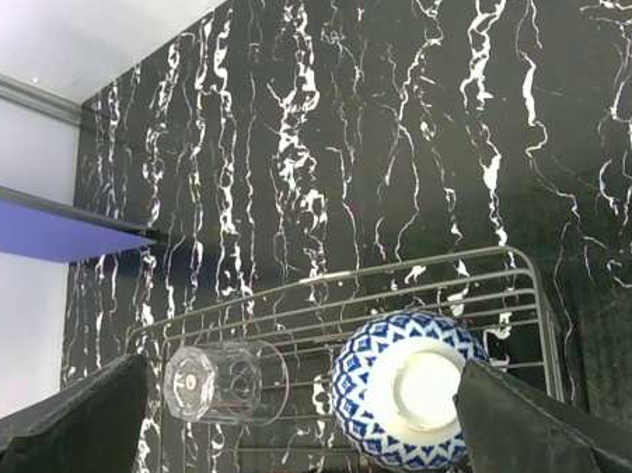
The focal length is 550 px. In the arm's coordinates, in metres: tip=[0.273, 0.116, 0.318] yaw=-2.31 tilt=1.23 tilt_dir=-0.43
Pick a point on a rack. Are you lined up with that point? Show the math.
Rack: pixel (488, 287)
Where the gripper would land if it went straight down: (598, 401)
Error right in the picture ≈ -0.067 m
Error up in the picture ≈ 0.092 m
Picture right, in the arm's axes = (cos(yaw), sin(yaw)) = (cos(-2.31), sin(-2.31)) = (-0.674, -0.739)
Picture up, in the arm's axes = (-sin(yaw), cos(yaw)) = (0.739, -0.674)
Move = error right * picture right + error up * picture up = -0.067 * (-0.674, -0.739) + 0.092 * (0.739, -0.674) = (0.113, -0.012) m
New position = tip + move = (0.273, 0.116) + (0.113, -0.012) = (0.386, 0.104) m
Length of the move = sqrt(0.113^2 + (-0.012)^2) = 0.114 m
Lined up (within 0.02 m)? 0.114 >= 0.02, so no
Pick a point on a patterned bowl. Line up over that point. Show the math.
Patterned bowl: pixel (398, 365)
Where the gripper would land if it went straight down: (598, 401)
Error right in the picture ≈ -0.085 m
Error up in the picture ≈ 0.022 m
Picture right, in the arm's axes = (cos(yaw), sin(yaw)) = (cos(-2.31), sin(-2.31)) = (-0.674, -0.739)
Picture up, in the arm's axes = (-sin(yaw), cos(yaw)) = (0.739, -0.674)
Move = error right * picture right + error up * picture up = -0.085 * (-0.674, -0.739) + 0.022 * (0.739, -0.674) = (0.074, 0.048) m
New position = tip + move = (0.273, 0.116) + (0.074, 0.048) = (0.347, 0.164) m
Length of the move = sqrt(0.074^2 + 0.048^2) = 0.088 m
Lined up before moving (within 0.02 m)? 0.088 >= 0.02, so no
